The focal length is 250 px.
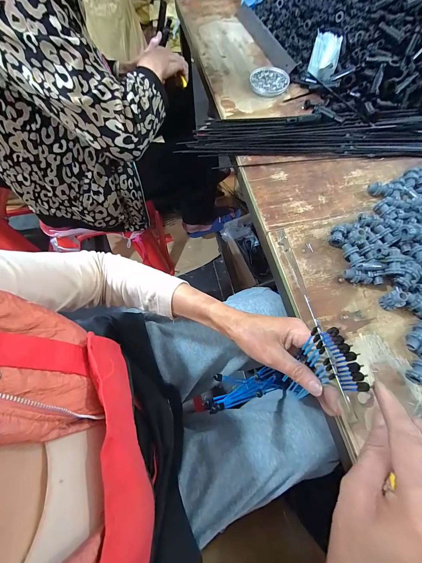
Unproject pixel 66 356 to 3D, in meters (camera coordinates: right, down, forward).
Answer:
(-0.130, 0.067, 0.226)

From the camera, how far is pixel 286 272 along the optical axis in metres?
0.402

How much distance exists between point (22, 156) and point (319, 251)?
0.647m

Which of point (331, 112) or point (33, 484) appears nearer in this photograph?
point (33, 484)

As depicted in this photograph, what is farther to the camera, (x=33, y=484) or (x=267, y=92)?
(x=267, y=92)

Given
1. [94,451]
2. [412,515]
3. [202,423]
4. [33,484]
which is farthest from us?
[202,423]

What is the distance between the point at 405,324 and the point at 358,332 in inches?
2.83

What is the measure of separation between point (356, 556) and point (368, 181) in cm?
52.2

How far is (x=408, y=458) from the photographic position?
16.0 cm

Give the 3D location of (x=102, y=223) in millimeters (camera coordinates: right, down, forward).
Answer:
(-312, -169, 717)

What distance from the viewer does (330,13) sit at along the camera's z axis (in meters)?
0.598

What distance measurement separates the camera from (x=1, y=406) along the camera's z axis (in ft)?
0.516

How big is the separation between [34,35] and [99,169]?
0.253m

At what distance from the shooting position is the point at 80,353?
0.238 m

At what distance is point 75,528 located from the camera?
18.1 centimetres

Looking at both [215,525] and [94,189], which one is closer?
[215,525]

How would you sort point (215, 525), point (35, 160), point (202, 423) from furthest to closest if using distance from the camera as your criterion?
point (35, 160) > point (202, 423) > point (215, 525)

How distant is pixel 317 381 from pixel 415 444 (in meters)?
0.094

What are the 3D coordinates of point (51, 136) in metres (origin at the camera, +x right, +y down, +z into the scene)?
(-0.342, -0.310, 0.532)

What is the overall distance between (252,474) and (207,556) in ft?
0.884

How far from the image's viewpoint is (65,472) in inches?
7.66

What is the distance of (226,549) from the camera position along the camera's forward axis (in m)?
0.486

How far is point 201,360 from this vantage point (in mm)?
428
